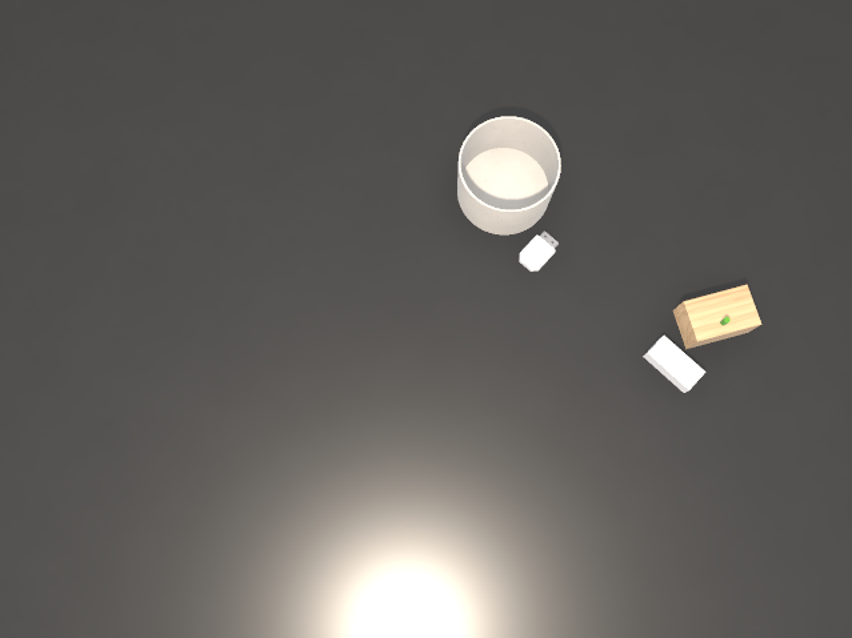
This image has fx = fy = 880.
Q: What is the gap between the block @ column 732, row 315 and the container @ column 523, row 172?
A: 16.7cm
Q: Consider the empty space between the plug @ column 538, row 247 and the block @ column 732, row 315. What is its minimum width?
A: 13.6cm
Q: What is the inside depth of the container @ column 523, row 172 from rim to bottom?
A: 6.9cm
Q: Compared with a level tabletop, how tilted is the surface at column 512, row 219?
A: 89°
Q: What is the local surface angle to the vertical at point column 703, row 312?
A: 90°
